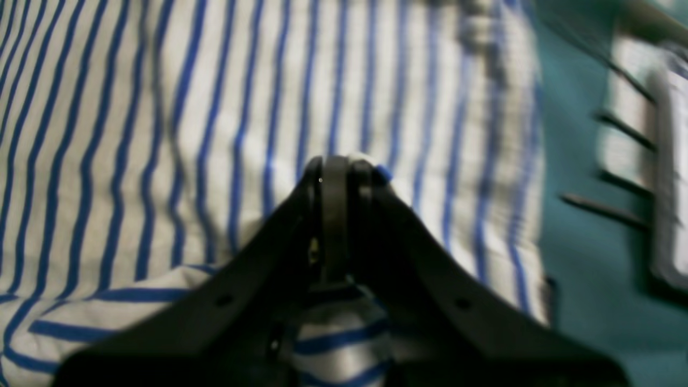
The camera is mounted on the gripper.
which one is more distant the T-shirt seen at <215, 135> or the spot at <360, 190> the T-shirt seen at <215, 135>
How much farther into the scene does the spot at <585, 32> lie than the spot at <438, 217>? 23mm
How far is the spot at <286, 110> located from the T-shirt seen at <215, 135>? 41mm
